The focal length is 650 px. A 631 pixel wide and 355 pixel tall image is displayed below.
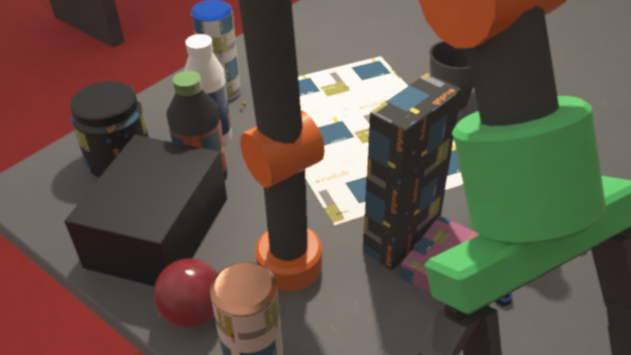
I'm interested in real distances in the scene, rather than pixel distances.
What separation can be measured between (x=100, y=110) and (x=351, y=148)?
1.018ft

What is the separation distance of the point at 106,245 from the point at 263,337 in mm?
223

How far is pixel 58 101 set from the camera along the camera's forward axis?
209.5cm

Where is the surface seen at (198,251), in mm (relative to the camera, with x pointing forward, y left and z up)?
(720, 129, -81)

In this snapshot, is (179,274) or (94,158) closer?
(179,274)

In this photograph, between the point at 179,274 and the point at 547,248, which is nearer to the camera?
the point at 547,248

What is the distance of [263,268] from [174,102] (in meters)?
0.28

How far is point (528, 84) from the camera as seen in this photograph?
1.049ft

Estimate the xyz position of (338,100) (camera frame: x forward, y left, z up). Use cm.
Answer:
(92.5, -3.2, 10.9)

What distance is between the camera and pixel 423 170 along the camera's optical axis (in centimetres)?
63.3

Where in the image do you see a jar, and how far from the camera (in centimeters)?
[105,121], 74.7 centimeters

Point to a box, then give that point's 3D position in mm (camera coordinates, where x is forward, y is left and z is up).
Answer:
(148,209), at (663, 170, -33)

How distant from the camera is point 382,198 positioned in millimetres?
641

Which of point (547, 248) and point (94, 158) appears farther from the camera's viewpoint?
point (94, 158)

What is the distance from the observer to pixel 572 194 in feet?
1.05

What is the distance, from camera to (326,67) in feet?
3.25

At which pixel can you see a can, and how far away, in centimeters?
(222, 38), 85.7 centimeters

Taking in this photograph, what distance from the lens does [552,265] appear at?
0.35 metres

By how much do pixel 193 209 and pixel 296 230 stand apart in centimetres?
12.4

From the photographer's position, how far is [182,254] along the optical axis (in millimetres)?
684
